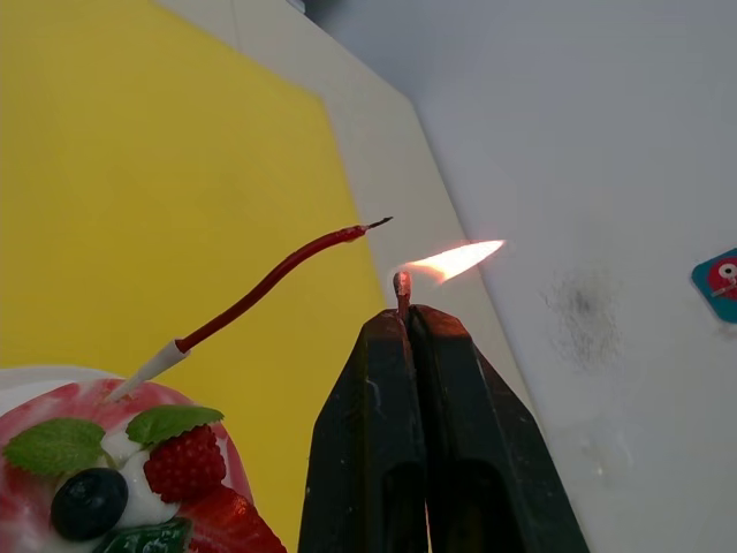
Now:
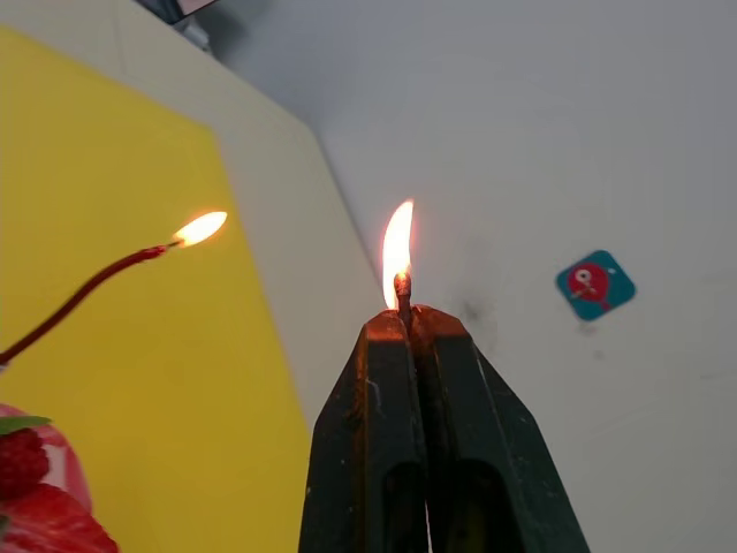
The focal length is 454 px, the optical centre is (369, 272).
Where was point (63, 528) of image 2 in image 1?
[243, 538]
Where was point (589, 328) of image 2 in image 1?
[730, 332]
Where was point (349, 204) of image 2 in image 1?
[449, 182]
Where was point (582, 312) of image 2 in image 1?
[722, 312]
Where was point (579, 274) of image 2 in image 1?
[724, 269]
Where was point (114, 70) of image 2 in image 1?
[233, 41]
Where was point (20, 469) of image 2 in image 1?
[202, 470]
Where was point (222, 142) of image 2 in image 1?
[331, 115]
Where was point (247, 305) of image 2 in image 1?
[360, 286]
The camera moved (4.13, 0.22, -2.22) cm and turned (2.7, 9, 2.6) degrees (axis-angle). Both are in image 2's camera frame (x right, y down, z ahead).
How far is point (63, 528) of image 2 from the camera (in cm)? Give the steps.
Same point in image 1: (243, 538)
Lens distortion: small
With the camera's turn undone = (243, 538) rotated by (-2.7, -9, -2.6) degrees = (171, 592)
Shift in x = 171 - 63 = 108 px
Pixels from centre = 171 - 369 = -198 px
Depth = (focal length * move right - pixels from centre * move ahead) / shift = (454 * 4.13 - (-198) * (-2.22)) / 108 = (1875.02 - 439.56) / 108 = 1435.46 / 108 = 13.3 cm
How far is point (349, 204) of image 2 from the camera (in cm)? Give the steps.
Same point in image 1: (449, 182)
Lens distortion: small
With the camera's turn undone = (449, 182) rotated by (-2.7, -9, -2.6) degrees = (373, 203)
Shift in x = 373 - 349 = 24 px
Pixels from centre = 373 - 369 = 4 px
Depth = (focal length * move right - pixels from centre * move ahead) / shift = (454 * 4.13 - 4 * (-2.22)) / 24 = (1875.02 - (-8.88)) / 24 = 1883.9 / 24 = 78.5 cm
